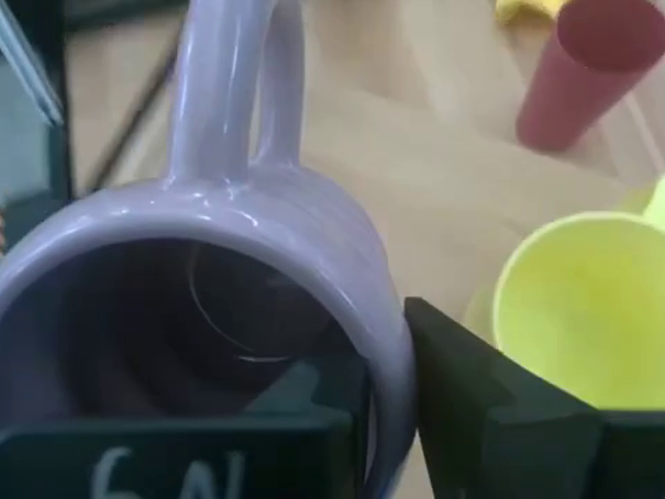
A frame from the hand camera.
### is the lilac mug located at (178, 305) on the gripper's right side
No

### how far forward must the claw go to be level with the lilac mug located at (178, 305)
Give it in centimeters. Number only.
1.7

